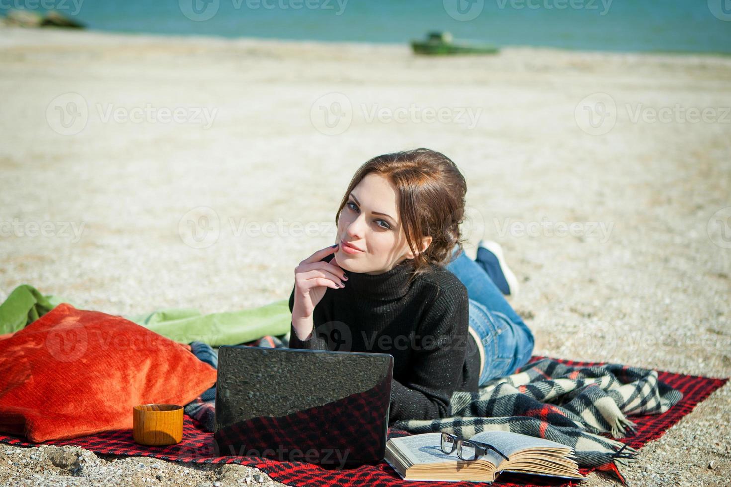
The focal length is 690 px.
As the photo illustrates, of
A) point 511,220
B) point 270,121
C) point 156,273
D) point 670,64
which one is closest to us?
point 156,273

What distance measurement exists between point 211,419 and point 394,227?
1.24 metres

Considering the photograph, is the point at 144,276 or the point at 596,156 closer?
the point at 144,276

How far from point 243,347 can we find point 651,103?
52.4 ft

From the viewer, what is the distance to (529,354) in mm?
4172

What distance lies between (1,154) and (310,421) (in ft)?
35.9

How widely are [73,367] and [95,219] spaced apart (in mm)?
5710

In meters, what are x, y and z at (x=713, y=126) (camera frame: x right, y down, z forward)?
(7.56, -2.53, 14.97)

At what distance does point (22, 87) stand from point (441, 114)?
1066cm

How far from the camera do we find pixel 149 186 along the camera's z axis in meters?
10.1

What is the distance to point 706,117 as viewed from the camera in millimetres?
15539

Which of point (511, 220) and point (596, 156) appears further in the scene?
point (596, 156)

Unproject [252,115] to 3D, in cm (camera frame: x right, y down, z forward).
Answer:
(-250, -284, 1521)

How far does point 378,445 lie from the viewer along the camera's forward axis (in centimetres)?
272

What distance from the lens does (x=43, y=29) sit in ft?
178

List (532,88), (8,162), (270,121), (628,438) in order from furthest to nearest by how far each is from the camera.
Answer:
(532,88), (270,121), (8,162), (628,438)

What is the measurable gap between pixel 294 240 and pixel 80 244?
7.42 ft

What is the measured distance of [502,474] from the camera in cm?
279

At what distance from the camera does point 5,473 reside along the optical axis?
2650 mm

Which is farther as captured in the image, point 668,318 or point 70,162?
point 70,162

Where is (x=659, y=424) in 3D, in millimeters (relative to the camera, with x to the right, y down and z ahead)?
(1483, 914, 3473)

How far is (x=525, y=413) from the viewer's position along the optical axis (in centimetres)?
318

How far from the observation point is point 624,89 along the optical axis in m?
19.0
